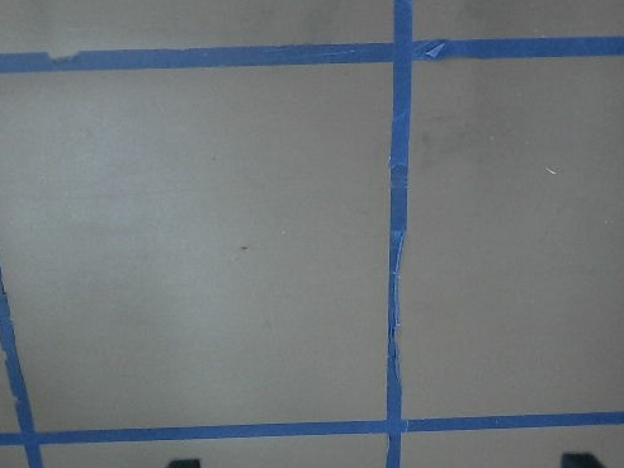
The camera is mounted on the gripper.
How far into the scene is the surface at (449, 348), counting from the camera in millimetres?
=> Somewhere near 372 mm.
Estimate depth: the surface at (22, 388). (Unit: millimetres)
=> 381 mm from the camera.
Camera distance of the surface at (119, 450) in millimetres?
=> 396 mm from the camera.
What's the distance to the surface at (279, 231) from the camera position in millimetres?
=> Estimated at 350 mm.
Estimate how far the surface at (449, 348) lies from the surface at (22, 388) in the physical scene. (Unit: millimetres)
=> Just about 276 mm.
